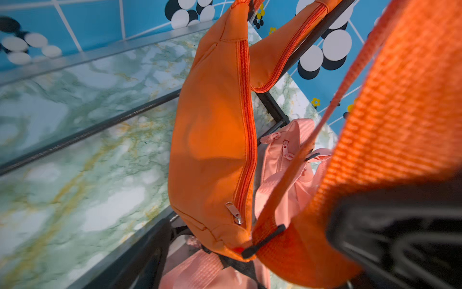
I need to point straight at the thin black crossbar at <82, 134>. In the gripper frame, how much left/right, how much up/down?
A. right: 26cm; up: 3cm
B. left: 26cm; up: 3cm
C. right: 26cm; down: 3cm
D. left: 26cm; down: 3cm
D
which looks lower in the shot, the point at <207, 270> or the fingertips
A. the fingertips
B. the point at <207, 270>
B
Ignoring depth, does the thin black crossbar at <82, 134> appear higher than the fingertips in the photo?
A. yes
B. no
A
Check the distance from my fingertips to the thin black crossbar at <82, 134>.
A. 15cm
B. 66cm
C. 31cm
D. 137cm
C
